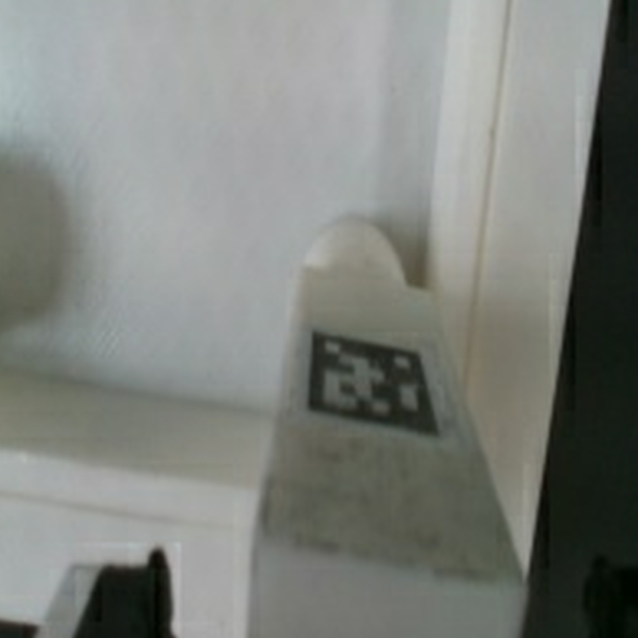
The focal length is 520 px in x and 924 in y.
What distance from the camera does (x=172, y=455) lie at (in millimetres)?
135

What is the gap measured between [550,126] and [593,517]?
0.083 metres

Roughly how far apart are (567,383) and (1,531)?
0.505 feet

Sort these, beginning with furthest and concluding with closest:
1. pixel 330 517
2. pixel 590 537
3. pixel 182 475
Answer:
pixel 590 537
pixel 182 475
pixel 330 517

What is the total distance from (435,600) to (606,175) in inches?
4.44

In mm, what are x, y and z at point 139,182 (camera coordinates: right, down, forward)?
(-48, -21, 143)

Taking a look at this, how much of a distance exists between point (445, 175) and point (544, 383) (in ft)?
0.119

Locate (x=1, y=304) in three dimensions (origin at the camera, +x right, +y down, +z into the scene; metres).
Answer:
(-0.088, -0.002, 0.149)

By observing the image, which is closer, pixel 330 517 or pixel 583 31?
pixel 330 517

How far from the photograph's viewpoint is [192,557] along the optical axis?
0.133 meters

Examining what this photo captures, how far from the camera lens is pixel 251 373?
0.496 feet

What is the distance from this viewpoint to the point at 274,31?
135 mm

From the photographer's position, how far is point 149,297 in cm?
14.8

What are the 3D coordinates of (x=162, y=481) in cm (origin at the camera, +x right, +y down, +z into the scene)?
(-3.8, 2.3, 13.0)

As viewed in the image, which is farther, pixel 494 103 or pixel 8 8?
pixel 8 8

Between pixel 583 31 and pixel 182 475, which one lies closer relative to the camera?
pixel 583 31

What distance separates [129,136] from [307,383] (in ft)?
0.289

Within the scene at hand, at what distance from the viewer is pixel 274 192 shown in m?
0.142

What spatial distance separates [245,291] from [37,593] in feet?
0.222

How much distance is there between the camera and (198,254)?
14.6 cm

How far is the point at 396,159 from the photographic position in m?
0.140

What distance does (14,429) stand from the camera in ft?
0.443

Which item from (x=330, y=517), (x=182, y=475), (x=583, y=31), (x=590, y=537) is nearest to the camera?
(x=330, y=517)
